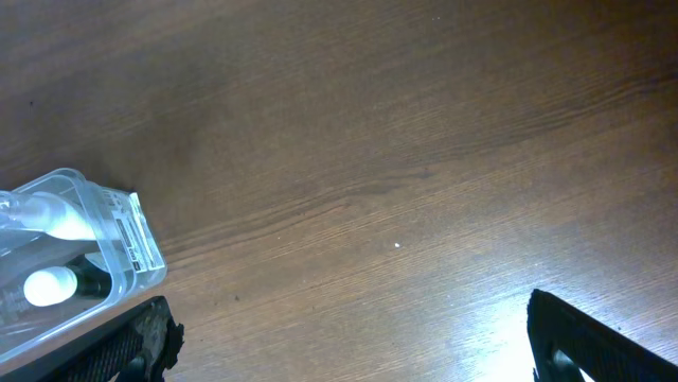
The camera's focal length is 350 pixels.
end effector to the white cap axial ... 149 mm
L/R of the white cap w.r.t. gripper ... left
